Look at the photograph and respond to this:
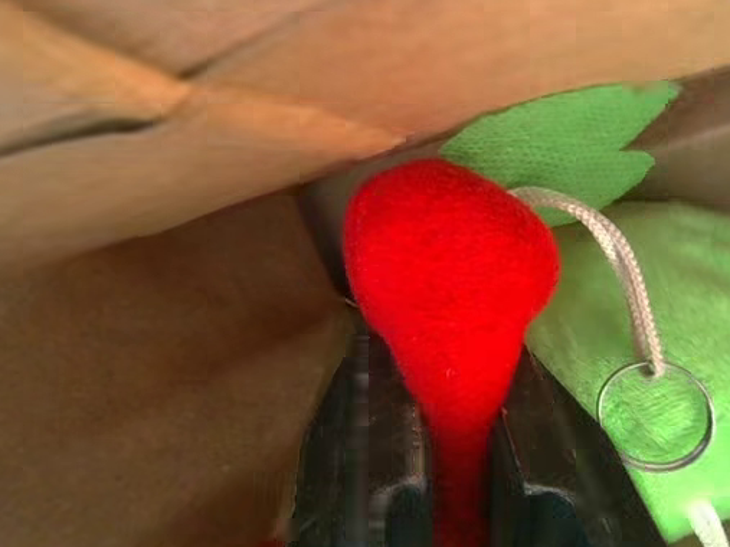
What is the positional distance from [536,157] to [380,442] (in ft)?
0.174

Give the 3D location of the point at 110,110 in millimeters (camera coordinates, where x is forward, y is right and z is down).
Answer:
(71, -32, -20)

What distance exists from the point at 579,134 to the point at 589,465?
0.052 meters

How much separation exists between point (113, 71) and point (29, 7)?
11mm

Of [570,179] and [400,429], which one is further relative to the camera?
[570,179]

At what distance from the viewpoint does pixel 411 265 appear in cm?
7.0

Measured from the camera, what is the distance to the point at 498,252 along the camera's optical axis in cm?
6.9

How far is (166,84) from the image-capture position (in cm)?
6.9

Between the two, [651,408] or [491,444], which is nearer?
[491,444]

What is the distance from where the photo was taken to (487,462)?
0.070 metres

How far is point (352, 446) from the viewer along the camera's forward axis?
6.5 cm

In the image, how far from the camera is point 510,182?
94mm

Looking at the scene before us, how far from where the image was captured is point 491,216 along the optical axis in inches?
2.79

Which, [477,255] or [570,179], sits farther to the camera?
[570,179]

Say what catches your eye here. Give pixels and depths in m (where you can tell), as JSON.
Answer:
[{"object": "light-green toy", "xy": [709, 337]}, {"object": "red chili toy", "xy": [449, 281], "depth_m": 0.068}]

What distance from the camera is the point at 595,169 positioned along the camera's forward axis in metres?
0.096

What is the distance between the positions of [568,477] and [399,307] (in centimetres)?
2.7

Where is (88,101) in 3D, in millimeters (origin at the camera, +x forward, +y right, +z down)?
(70, -34, -21)
